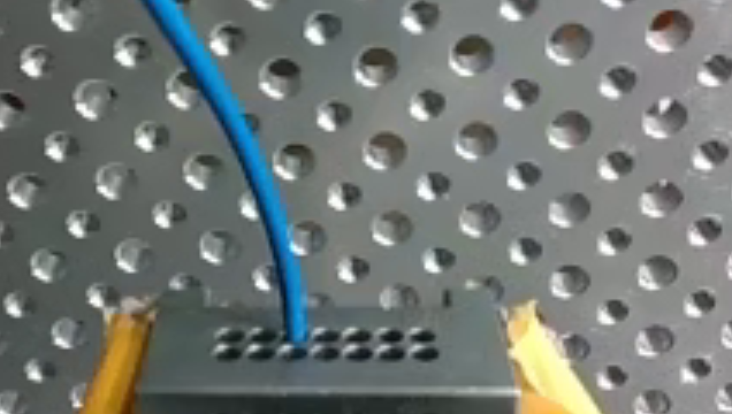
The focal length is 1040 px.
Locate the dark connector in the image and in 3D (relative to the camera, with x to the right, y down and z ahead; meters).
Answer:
[329, 367], at (-0.004, 0.017, 0.110)

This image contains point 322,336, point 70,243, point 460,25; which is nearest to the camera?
point 322,336

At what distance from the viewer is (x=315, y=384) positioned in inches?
4.26

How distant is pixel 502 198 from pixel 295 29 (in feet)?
0.201

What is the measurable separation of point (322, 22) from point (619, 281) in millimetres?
94

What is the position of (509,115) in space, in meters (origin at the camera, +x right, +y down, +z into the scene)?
(0.031, -0.020, 0.225)

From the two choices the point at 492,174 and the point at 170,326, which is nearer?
the point at 170,326

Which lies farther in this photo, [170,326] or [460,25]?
[460,25]

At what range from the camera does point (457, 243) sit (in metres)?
0.241

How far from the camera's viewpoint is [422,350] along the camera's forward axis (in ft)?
0.376

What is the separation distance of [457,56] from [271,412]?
131 millimetres

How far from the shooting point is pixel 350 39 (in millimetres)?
215

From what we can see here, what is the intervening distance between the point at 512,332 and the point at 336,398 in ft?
0.091

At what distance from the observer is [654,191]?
24.2 cm

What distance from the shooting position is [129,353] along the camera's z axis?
0.121m

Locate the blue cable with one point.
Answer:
[157,5]

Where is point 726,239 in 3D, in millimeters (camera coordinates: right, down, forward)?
(82, 7, 244)

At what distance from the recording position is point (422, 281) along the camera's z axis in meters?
0.246

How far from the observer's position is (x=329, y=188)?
0.763ft
